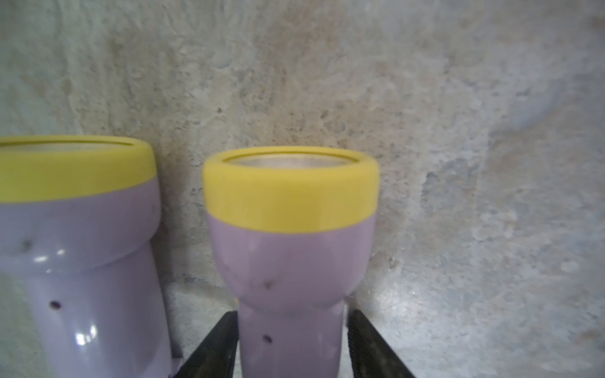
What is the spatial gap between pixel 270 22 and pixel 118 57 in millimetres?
58

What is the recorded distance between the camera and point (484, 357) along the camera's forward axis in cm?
8.9

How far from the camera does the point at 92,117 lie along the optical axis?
8.6cm

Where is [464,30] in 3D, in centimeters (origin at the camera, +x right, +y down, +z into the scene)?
(5.0, -4.6, 6.2)

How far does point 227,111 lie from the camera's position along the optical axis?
0.08 m

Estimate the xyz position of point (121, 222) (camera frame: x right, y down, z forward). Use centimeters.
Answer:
(-5.2, 0.7, 6.4)

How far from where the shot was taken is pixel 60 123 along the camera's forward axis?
0.292 feet

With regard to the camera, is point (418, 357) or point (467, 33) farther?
point (418, 357)

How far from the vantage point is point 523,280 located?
0.08 meters

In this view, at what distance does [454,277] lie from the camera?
8.2cm

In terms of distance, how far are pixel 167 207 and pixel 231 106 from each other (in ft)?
0.16

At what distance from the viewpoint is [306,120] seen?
0.07 metres

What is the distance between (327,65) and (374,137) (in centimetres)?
2.7

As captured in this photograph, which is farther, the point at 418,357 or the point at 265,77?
the point at 418,357

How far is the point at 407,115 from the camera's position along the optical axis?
0.230ft

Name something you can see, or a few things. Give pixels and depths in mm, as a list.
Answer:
- neighbour (75, 262): 60 mm

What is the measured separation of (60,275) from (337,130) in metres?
0.09
